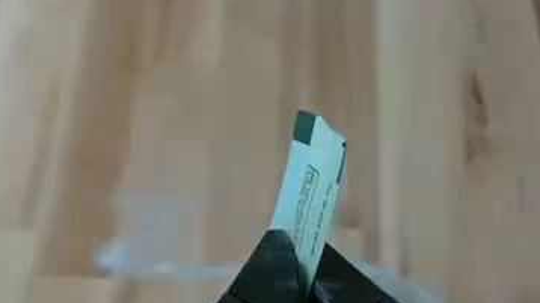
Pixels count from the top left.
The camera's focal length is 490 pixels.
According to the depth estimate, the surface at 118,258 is 9 inches from the camera.
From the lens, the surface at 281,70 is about 11 inches away.
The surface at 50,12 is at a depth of 11 inches.
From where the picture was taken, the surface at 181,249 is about 9 inches away.
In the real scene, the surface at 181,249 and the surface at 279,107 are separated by 4 inches, point to point.
